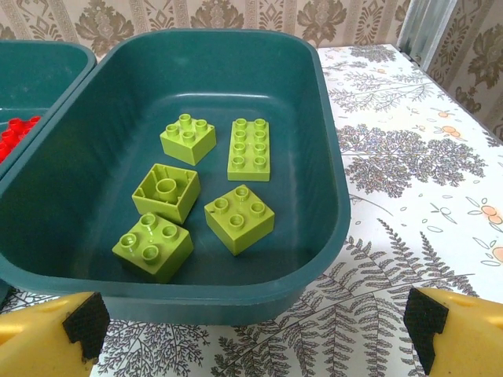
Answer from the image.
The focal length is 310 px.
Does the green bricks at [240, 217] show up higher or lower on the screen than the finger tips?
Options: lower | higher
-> higher
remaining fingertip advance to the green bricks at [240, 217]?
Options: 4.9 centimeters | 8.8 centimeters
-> 8.8 centimeters
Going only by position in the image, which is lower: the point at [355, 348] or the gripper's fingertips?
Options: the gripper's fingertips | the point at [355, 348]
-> the point at [355, 348]
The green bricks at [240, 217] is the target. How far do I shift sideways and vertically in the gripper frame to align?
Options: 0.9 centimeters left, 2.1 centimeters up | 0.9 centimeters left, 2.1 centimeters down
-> 0.9 centimeters left, 2.1 centimeters down
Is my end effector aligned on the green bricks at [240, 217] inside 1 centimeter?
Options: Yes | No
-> No
